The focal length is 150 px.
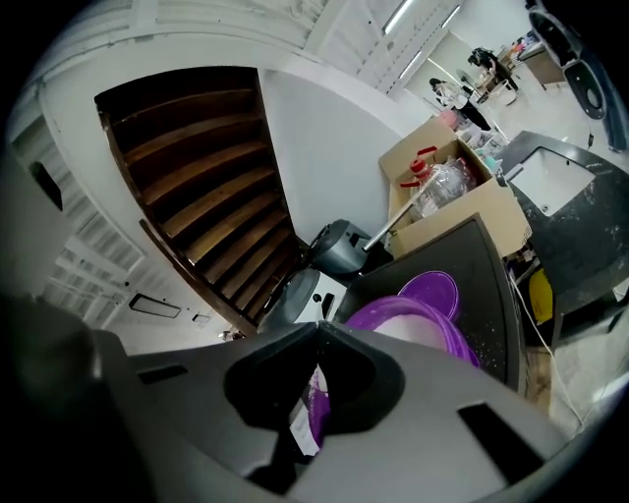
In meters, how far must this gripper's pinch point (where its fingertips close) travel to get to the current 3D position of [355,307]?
0.469

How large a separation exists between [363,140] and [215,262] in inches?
65.65

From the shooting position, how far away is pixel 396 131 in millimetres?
863

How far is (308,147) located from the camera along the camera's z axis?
1.215m

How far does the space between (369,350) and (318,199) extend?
1593 mm

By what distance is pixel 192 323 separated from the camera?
3279 mm

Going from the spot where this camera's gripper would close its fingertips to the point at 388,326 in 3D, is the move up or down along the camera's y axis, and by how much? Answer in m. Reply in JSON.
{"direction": "down", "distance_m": 0.044}

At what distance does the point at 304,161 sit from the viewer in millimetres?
1321

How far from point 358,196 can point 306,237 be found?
0.940 metres

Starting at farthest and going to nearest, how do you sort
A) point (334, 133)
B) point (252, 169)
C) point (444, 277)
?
point (252, 169)
point (334, 133)
point (444, 277)

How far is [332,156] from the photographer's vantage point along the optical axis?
3.906ft

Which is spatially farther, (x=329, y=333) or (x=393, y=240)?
(x=393, y=240)

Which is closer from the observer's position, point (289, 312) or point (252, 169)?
point (289, 312)

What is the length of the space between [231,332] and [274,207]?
14.783ft

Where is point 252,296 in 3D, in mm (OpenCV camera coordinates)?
(-793, 569, 1651)

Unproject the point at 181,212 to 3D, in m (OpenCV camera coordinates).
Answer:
(-1.022, -0.271, 0.860)

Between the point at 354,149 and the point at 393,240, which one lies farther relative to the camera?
the point at 354,149

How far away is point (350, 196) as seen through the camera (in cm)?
137.5

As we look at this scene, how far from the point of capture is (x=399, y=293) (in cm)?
34.6

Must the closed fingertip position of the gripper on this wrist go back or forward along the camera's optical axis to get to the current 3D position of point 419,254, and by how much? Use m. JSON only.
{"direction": "forward", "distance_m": 0.293}

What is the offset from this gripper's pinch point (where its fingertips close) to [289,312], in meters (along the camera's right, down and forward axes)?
(-0.132, 0.258, 0.573)

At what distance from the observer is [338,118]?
0.958 meters

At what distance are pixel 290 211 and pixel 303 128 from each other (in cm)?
97.1

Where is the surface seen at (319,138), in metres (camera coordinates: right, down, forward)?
(0.015, -0.968, 1.118)

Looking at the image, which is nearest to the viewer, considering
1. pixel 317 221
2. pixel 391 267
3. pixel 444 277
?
pixel 444 277

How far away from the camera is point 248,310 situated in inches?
68.03

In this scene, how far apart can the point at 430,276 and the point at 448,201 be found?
15.98 inches
